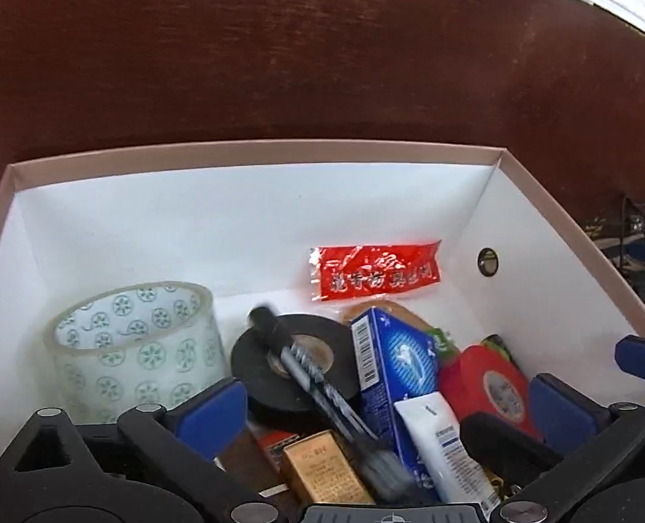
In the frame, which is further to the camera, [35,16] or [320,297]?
[320,297]

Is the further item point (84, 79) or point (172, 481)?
point (84, 79)

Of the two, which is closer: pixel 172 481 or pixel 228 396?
pixel 172 481

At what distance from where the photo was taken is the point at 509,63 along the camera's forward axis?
10.15 inches

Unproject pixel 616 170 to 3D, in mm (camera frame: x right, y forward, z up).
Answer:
(291, 384, 94)

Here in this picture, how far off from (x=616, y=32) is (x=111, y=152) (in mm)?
348

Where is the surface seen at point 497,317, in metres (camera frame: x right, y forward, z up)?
(0.121, 0.300, -0.039)

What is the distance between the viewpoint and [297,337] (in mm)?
260

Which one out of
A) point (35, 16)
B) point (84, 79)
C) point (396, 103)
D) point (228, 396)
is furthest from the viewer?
point (396, 103)

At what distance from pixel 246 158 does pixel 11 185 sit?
122 millimetres

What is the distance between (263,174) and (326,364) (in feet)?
0.348

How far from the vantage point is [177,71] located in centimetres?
19.6

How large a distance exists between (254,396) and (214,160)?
119 millimetres

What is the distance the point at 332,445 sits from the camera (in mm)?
194

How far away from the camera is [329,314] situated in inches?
11.77

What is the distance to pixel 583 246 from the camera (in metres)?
0.227

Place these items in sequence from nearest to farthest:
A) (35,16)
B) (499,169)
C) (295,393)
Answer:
(35,16)
(295,393)
(499,169)

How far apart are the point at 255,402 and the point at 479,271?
0.186 metres

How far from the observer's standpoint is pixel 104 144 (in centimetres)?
20.4

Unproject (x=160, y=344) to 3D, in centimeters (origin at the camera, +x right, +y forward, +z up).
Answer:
(-6.8, 18.0, -3.4)

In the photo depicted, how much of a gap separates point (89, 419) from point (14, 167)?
0.396 ft

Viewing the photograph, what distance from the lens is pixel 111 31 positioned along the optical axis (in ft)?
0.557

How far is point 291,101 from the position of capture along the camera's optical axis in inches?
9.02
